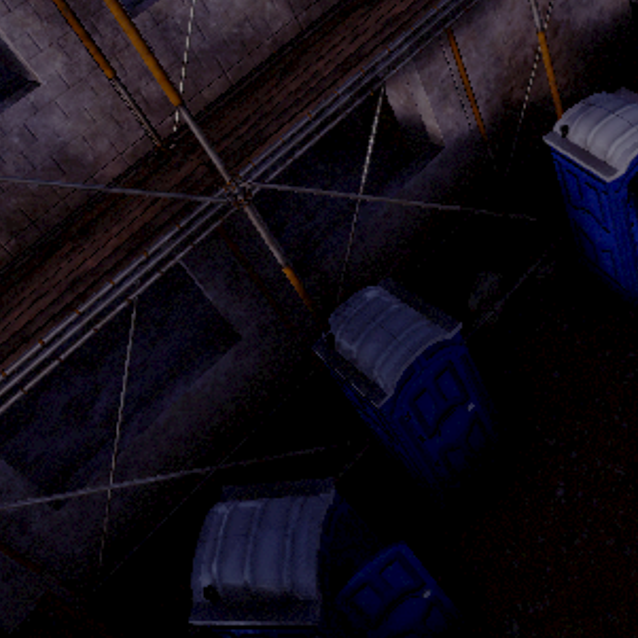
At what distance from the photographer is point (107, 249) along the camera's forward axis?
6.03 m

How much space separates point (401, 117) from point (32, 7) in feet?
20.8

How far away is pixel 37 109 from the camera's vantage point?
6235mm

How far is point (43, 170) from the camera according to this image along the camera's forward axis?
21.4ft

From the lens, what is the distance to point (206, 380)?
8.85m

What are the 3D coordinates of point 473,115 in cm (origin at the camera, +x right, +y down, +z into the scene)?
(230, -303, 969)

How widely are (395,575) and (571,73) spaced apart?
27.6ft

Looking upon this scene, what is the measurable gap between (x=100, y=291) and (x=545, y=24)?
7725mm

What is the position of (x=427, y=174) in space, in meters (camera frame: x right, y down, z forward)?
(1.58, -2.12, 9.63)

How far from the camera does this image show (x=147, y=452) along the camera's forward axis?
878 centimetres

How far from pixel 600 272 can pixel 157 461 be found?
6182 mm

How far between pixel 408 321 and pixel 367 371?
629 mm

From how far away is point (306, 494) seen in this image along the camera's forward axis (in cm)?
623

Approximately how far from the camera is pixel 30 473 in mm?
10561

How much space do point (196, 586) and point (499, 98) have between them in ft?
25.2

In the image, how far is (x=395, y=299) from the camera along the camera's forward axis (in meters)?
7.01

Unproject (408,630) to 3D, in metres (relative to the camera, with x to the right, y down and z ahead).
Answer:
(0.82, 2.79, 6.70)

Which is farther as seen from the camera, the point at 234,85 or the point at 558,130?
the point at 558,130

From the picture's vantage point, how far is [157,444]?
8824 millimetres

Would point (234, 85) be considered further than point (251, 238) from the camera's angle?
No
